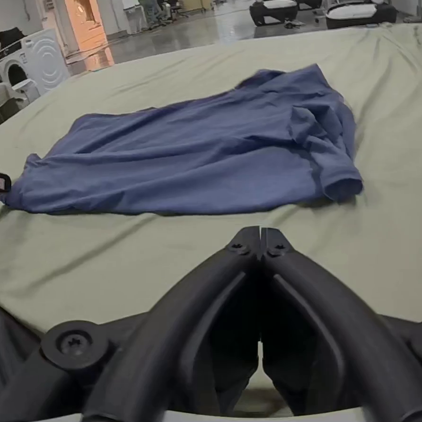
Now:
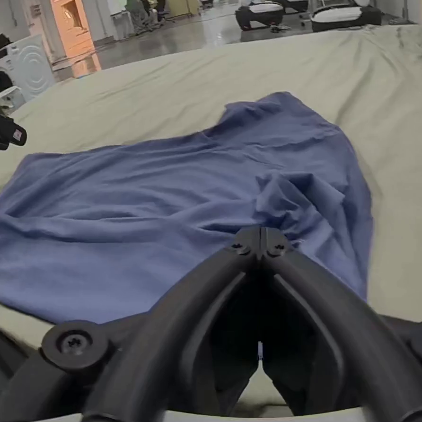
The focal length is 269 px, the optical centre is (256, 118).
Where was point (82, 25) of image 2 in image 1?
[94, 19]
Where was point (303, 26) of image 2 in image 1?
[317, 22]
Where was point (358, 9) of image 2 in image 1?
[373, 6]
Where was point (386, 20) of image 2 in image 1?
[401, 18]
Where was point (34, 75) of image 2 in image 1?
[48, 68]
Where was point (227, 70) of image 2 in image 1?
[247, 65]
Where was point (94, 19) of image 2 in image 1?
[107, 13]
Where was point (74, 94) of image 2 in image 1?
[91, 87]
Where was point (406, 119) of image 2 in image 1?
out of view
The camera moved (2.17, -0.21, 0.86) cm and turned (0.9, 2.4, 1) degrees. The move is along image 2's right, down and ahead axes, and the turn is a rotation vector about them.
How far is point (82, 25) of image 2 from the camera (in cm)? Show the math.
Match in image 1: (94, 19)
Lens distortion: too large to triangulate
Depth ≈ 659.6 cm
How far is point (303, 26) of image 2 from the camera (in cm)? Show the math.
Match in image 1: (317, 22)
Lens distortion: too large to triangulate
Depth ≈ 369.3 cm
